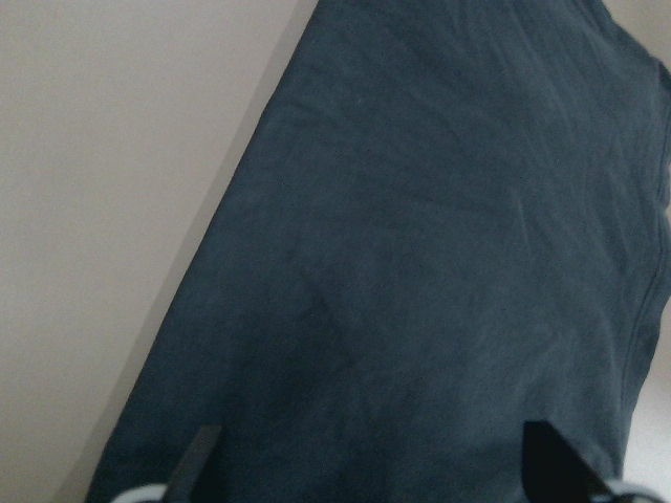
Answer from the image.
Operator: depth of the cloth near (418, 263)
(in cm)
Robot: Roughly 26.4 centimeters.
Operator: If I drew a straight line from pixel (364, 129) to the cloth near (418, 263), how long would it be? (in cm)
Robot: approx 7.8 centimeters
Operator: What distance is there between pixel (165, 351) and pixel (202, 399)? (in cm)
Robot: About 2.5 centimeters, straight-line.
Operator: distance camera pixel (480, 47)
(in cm)
Robot: Maybe 32.2 centimeters.
Operator: Need depth of pixel (308, 163) from the camera. (in cm)
Robot: Close to 24.3 centimeters.
Operator: need distance pixel (308, 163) to pixel (480, 47)
(in cm)
Robot: About 16.3 centimeters apart.
Operator: What depth does the camera see pixel (202, 399) at? (in cm)
Robot: 19.6 centimeters, roughly.
